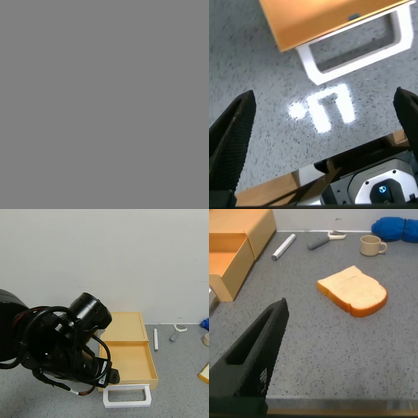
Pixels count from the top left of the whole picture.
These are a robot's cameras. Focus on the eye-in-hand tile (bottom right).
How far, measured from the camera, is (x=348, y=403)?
0.245 metres

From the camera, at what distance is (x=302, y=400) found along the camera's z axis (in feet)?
0.832

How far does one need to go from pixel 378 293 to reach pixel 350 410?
21.6 centimetres

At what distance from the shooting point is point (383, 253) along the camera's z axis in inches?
20.02

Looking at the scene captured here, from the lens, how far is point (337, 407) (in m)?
0.250

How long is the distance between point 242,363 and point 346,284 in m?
0.323

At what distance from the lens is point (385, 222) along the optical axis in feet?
1.758

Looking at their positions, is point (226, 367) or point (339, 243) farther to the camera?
point (339, 243)

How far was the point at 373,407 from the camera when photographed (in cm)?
24.2

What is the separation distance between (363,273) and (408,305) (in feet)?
0.466

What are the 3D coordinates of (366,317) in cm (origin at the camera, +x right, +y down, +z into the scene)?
(10.0, 0.7, 34.3)

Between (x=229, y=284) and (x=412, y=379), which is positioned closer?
(x=412, y=379)

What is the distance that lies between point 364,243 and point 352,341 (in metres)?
0.294

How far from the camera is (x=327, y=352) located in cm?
29.9

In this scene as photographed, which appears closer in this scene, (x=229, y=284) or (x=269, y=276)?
(x=229, y=284)

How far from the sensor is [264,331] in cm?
9.7

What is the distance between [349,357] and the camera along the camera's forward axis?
0.286m

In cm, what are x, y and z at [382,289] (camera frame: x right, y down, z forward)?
(14.0, -4.9, 36.4)

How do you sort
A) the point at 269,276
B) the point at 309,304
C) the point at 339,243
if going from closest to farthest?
the point at 309,304, the point at 269,276, the point at 339,243

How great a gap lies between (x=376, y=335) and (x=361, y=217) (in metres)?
0.452

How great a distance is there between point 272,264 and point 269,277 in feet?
0.194

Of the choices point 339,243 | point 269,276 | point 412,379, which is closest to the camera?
point 412,379

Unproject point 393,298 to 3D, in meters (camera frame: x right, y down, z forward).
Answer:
(0.166, -0.032, 0.372)
